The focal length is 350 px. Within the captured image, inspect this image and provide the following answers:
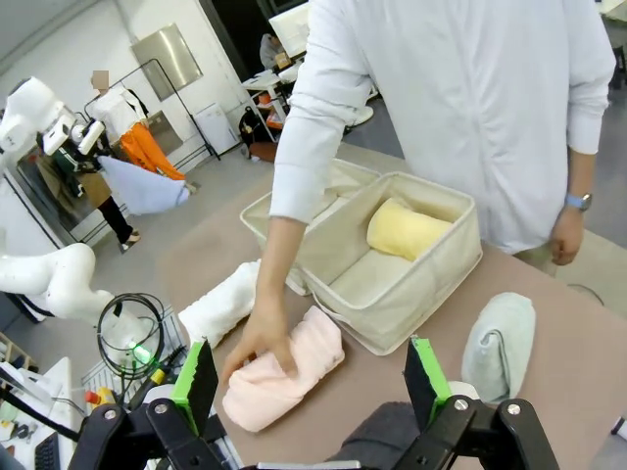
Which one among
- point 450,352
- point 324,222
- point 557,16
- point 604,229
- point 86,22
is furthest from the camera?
point 86,22

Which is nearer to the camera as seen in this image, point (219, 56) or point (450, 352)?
point (450, 352)

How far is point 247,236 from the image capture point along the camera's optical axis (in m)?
0.988

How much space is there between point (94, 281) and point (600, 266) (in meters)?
4.328

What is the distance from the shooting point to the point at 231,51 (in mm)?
3954

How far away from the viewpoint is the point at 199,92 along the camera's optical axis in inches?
158.09

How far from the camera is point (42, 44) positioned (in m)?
2.846

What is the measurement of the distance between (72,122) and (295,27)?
2751 mm

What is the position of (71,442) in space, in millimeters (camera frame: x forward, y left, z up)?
(755, 723, -592)

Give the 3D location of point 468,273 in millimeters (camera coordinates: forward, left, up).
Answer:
(603, -280, -56)

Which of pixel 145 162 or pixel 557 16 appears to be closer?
pixel 557 16

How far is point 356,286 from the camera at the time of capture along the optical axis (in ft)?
2.282

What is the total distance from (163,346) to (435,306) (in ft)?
2.643

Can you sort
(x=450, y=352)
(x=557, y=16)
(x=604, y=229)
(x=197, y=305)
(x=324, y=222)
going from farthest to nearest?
(x=604, y=229), (x=197, y=305), (x=324, y=222), (x=450, y=352), (x=557, y=16)

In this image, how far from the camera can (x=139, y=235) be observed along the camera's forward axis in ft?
11.975

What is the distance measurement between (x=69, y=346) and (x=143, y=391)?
8.655ft

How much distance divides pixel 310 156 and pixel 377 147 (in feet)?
8.089

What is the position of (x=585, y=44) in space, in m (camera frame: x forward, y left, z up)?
(0.342, -0.390, 0.286)

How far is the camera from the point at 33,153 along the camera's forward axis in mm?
3214

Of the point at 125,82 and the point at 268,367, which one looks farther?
the point at 125,82

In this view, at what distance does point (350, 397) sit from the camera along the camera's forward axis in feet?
1.745

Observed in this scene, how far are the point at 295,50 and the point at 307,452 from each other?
10.456 feet

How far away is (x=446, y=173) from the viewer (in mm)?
622
